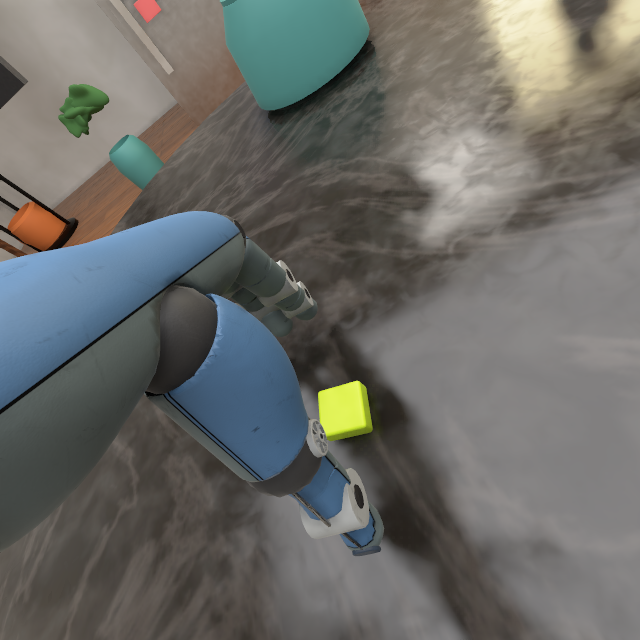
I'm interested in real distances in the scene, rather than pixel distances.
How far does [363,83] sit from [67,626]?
2.622 feet

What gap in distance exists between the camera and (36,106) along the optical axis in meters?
3.057

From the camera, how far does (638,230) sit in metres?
0.249

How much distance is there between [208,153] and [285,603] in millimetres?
821

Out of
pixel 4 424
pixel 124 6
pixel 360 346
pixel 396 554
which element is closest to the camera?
pixel 4 424

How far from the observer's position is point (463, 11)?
1.744 feet

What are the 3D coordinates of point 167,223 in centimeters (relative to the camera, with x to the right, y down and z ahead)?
(-6.2, -3.9, 13.7)

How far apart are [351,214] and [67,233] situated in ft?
10.555

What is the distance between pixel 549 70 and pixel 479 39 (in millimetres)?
153

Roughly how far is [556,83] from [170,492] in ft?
1.918

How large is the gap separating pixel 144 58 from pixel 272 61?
7.712 ft

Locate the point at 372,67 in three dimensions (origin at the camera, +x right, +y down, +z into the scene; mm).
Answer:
(91, -438, 588)

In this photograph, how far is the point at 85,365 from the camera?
3.00 inches

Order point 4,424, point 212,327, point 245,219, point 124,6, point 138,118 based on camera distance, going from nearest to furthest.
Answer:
point 4,424 < point 212,327 < point 245,219 < point 124,6 < point 138,118

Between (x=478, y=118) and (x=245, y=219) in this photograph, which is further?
(x=245, y=219)

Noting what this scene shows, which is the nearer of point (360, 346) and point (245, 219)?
point (360, 346)

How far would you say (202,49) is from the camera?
2288mm

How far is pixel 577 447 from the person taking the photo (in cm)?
20.5

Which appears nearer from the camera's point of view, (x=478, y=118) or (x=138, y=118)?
(x=478, y=118)

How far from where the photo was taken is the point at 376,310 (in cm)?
32.8

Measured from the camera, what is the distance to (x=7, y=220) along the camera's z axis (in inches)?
137.93

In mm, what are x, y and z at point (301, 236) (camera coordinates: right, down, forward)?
(-24, -110, 446)

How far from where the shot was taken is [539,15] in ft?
1.421
